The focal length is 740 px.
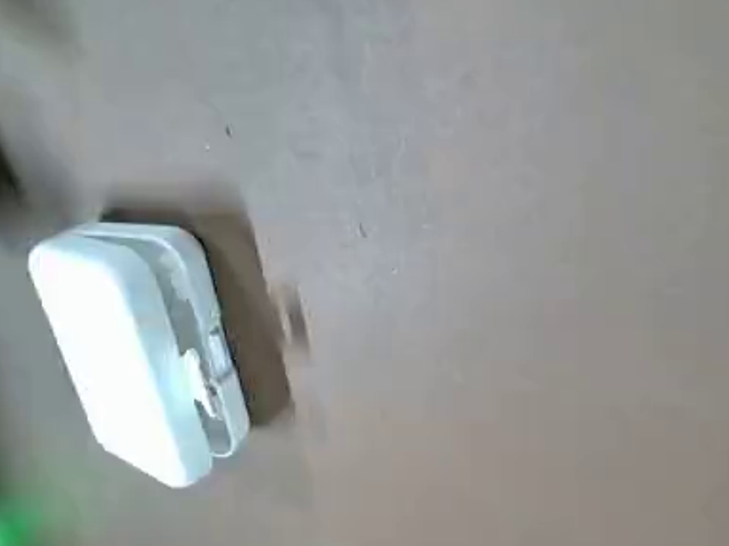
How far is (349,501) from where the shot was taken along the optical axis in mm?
331

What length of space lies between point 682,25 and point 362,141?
0.101 metres

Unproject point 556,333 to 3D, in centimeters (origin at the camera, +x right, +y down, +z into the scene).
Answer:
(6.3, 2.0, 24.2)

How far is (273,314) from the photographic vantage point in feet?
0.994

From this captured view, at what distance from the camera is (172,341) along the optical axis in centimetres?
29.0

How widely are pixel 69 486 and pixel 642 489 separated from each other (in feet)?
1.179

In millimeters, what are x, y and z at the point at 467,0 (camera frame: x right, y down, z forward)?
(29, -75, 211)

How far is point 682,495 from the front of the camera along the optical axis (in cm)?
24.4

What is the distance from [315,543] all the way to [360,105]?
0.224 meters

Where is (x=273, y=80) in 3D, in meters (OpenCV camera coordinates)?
(-0.031, -0.064, 0.254)

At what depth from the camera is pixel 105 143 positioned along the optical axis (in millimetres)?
306

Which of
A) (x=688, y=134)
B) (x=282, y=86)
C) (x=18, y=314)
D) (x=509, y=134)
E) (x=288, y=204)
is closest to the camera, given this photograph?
(x=688, y=134)

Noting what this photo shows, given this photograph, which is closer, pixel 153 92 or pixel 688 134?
pixel 688 134

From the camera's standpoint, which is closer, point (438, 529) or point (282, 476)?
point (438, 529)

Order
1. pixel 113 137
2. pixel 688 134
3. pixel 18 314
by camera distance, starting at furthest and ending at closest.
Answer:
pixel 18 314 > pixel 113 137 > pixel 688 134

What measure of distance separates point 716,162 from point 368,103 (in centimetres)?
10.4

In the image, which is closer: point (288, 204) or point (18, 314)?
point (288, 204)

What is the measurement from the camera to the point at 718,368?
8.65 inches

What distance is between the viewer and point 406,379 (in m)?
0.282

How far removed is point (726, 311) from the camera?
0.694 feet

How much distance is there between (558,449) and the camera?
26.1 centimetres

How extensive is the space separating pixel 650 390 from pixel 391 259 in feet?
0.317

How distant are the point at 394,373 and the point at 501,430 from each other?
0.046 meters
